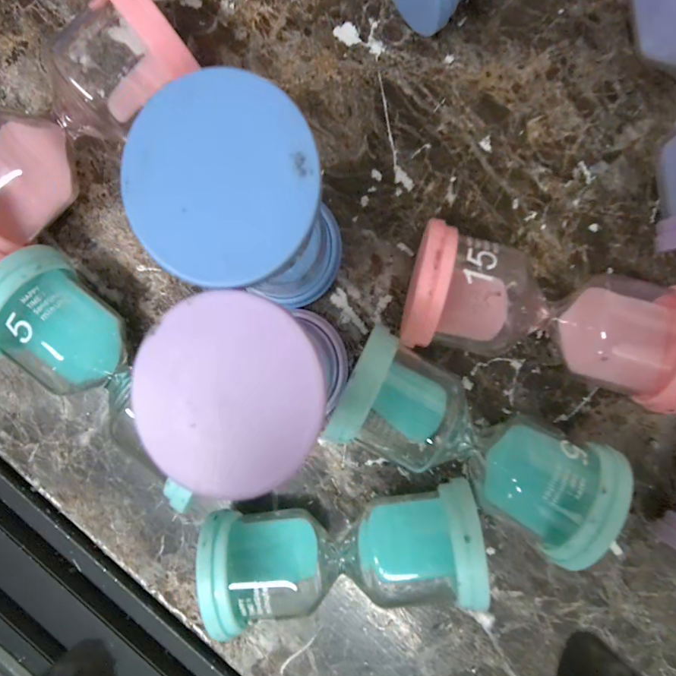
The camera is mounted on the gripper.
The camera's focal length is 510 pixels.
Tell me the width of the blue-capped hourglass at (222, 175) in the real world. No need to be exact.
Best guess: 4 centimeters.

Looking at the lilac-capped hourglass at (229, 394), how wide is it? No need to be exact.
Probably around 4 centimeters.

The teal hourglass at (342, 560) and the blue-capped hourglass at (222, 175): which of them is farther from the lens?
The teal hourglass, it's more distant.

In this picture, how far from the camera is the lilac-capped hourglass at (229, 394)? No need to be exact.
About 11 centimeters.

